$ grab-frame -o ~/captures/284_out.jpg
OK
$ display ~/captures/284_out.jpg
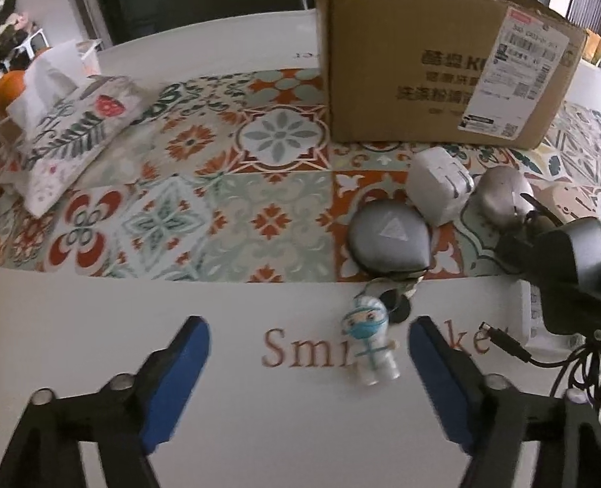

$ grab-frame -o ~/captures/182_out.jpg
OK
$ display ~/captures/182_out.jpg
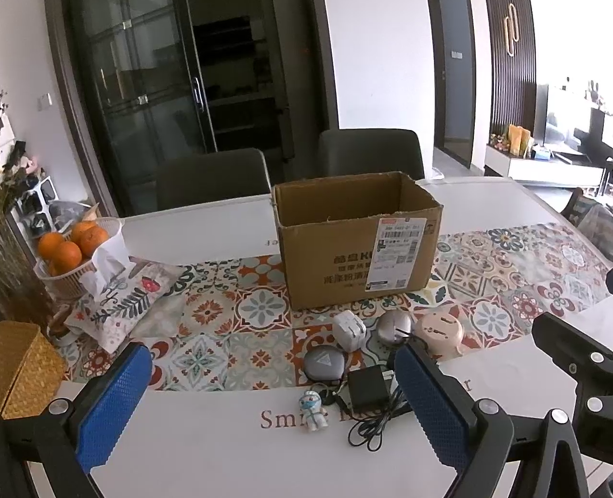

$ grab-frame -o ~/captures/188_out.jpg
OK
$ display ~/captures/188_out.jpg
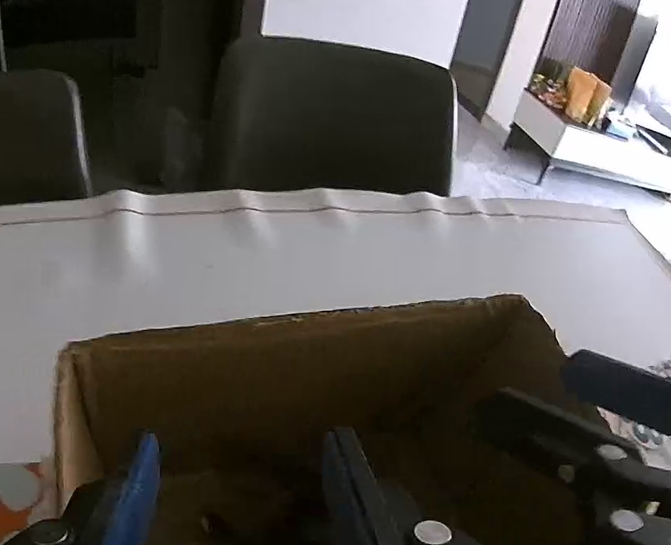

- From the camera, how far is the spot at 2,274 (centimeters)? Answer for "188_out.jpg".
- approx. 37.5 cm
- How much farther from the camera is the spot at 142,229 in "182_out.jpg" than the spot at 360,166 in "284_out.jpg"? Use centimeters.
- 48.2 cm
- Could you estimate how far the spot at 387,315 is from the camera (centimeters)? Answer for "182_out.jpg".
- approx. 40.9 cm
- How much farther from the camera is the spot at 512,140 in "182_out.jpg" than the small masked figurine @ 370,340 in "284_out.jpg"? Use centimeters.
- 199.7 cm
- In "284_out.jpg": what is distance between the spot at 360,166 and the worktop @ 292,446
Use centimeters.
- approx. 22.0 cm
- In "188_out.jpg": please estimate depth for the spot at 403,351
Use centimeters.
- approx. 25.5 cm
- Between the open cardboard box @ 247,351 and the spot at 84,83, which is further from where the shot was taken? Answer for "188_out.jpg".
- the spot at 84,83
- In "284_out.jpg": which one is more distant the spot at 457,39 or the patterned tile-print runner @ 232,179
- the patterned tile-print runner @ 232,179
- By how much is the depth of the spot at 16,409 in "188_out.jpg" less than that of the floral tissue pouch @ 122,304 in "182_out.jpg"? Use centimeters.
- 12.9 cm
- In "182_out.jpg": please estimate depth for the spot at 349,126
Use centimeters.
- approx. 156.1 cm
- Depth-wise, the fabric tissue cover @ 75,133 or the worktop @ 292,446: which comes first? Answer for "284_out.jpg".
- the worktop
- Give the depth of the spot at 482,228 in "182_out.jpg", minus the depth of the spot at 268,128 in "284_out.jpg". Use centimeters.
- 33.3 cm
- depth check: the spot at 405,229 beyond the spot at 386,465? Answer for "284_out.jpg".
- yes
